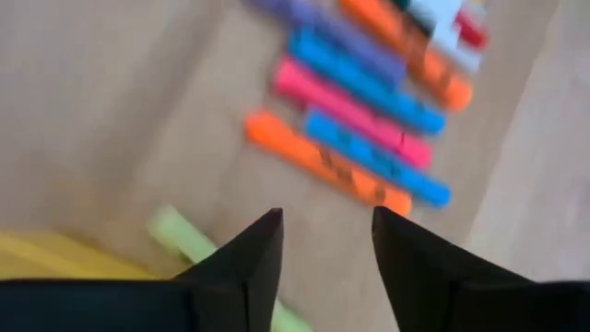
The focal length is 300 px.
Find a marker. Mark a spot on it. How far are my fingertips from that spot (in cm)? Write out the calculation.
Where the fingertips would meet: pixel (325, 218), depth ≈ 10.9 cm
Marker: pixel (269, 133), depth ≈ 17.2 cm
Ahead = object depth - fingertip depth = 17.2 - 10.9 = 6.3 cm
Right of the fingertips ≈ -2.6 cm
Down from the fingertips ≈ -3.8 cm
Distance = √(ahead² + right² + down²) = √(6.3² + (-2.6)² + (-3.8)²) = 7.8 cm
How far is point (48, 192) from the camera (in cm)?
15.0
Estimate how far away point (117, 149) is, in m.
0.159
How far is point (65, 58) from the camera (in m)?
0.152
